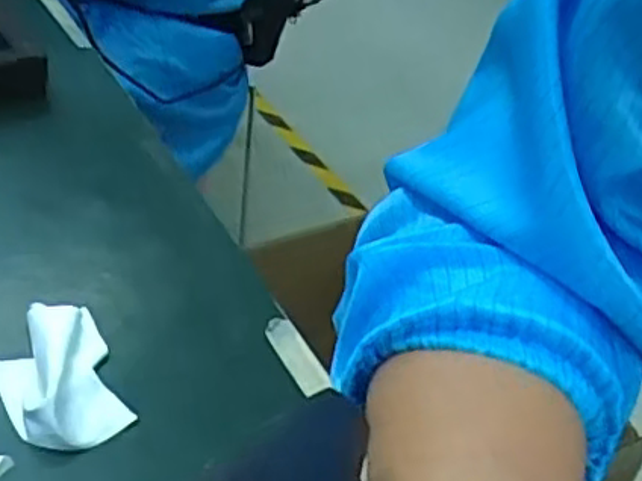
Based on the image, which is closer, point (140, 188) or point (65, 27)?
point (140, 188)

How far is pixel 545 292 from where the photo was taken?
25.7cm

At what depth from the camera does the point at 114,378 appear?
429 mm

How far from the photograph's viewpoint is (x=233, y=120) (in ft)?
3.975

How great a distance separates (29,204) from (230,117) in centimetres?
67.8

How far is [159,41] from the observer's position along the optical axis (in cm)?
109.3

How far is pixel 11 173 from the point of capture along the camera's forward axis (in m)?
0.558

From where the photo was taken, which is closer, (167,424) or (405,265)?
(405,265)

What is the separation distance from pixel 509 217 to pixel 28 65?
468mm

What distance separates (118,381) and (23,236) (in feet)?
0.491

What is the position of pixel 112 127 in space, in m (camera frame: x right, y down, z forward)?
(-0.150, -0.081, 0.620)

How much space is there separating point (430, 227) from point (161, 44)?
882 mm

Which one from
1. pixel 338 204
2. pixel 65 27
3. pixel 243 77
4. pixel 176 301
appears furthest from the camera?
pixel 338 204

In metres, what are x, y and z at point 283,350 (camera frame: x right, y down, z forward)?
(-0.020, 0.059, 0.466)

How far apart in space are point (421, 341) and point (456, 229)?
0.040 metres

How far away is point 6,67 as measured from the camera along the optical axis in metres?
0.626

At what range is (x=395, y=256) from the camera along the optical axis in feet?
0.896

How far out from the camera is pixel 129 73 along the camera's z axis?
1.044 metres

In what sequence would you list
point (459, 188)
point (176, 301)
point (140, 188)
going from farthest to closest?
point (140, 188), point (176, 301), point (459, 188)

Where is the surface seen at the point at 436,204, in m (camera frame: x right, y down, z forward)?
(0.038, -0.012, 0.286)

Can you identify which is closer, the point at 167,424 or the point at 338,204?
the point at 167,424

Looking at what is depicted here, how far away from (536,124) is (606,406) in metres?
0.087

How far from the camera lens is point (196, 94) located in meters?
1.095
